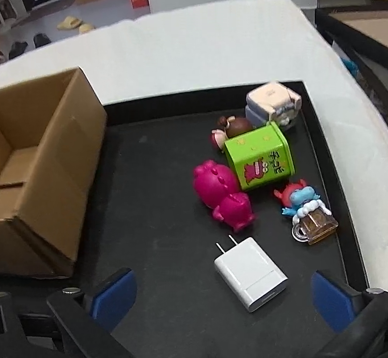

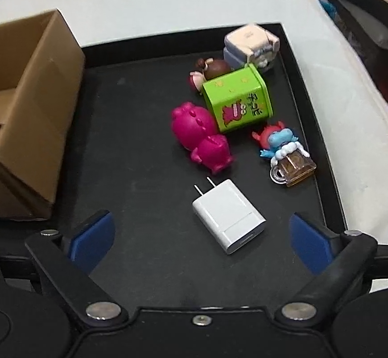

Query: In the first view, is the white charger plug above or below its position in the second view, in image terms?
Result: below
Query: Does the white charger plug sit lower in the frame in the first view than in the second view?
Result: yes
